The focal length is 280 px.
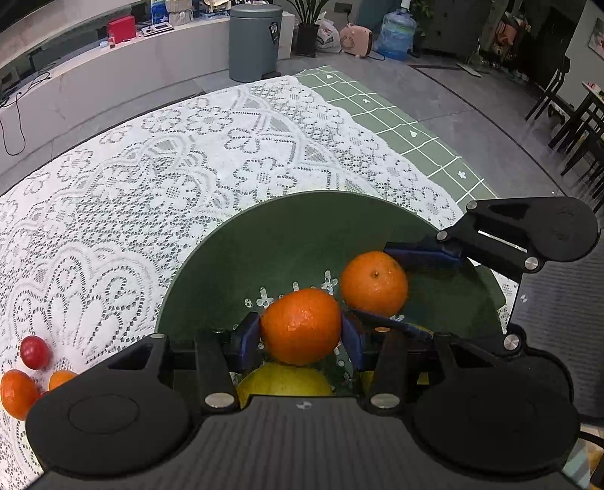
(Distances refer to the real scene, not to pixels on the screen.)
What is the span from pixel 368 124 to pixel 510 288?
0.965 feet

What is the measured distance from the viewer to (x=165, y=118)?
33.3 centimetres

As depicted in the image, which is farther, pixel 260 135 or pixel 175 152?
pixel 260 135

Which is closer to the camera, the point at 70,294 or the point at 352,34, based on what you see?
the point at 70,294

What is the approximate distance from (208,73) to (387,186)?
4.571 ft

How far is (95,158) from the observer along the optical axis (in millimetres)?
282

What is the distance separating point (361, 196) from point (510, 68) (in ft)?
17.12

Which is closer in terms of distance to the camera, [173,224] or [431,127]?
[173,224]

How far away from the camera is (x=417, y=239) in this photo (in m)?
0.18

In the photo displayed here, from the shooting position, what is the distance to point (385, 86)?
1.40 m

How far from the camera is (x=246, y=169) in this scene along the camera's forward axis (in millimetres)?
293

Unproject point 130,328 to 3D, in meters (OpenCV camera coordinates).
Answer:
(-0.140, 0.062, 0.191)

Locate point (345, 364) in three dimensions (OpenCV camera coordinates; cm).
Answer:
(3.2, 8.5, 20.1)

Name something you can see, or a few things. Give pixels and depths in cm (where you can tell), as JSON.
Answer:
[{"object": "green bowl", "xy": [211, 264], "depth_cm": 15.3}, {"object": "yellow fruit", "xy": [282, 380], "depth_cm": 13.9}, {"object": "green checked cloth", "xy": [396, 124], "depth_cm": 39.0}, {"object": "white lace cloth", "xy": [150, 169]}, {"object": "small red fruit", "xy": [34, 352]}]

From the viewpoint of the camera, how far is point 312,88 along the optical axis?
417mm

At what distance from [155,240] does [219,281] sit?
4.48 inches

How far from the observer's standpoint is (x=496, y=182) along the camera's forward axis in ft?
3.55

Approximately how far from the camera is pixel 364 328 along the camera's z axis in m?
0.12
